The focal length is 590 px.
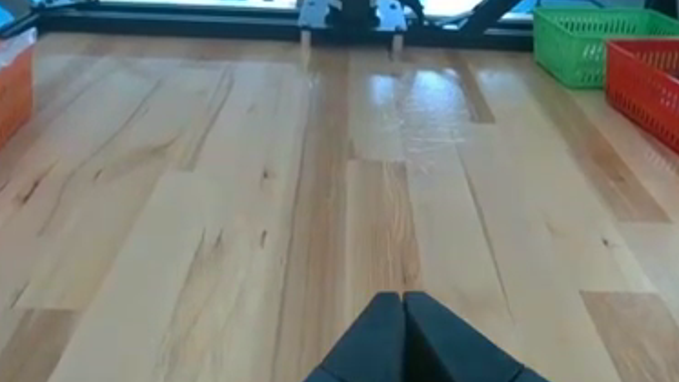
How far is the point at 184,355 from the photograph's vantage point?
277mm

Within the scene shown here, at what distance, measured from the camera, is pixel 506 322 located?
302 mm

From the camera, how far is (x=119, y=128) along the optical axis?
19.33 inches

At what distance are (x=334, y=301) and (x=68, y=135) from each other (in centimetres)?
28.5

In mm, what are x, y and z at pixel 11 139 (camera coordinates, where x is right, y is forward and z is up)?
(-256, 467, 40)

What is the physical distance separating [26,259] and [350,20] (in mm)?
472

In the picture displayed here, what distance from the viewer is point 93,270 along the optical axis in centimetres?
32.9

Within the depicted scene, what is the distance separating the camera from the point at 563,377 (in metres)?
0.27

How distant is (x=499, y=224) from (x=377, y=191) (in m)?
0.09

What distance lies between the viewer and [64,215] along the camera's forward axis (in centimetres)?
37.5

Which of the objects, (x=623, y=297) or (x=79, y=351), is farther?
(x=623, y=297)

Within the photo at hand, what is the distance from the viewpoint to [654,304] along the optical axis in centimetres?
31.9

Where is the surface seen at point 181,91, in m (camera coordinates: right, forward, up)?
(-0.149, 0.564, 0.093)

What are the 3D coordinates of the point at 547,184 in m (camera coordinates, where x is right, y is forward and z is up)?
(0.154, 0.432, 0.005)

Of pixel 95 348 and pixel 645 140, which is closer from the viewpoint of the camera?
pixel 95 348

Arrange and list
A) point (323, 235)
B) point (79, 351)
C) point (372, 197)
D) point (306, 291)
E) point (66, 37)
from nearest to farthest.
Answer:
point (79, 351) → point (306, 291) → point (323, 235) → point (372, 197) → point (66, 37)

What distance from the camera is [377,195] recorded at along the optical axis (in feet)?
1.35

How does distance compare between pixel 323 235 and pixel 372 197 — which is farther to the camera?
pixel 372 197

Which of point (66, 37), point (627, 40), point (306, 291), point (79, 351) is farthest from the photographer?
point (66, 37)

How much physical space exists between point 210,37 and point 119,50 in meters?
0.11

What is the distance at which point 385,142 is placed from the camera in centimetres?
48.5

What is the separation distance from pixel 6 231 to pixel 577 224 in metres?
0.36

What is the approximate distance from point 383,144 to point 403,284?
178mm
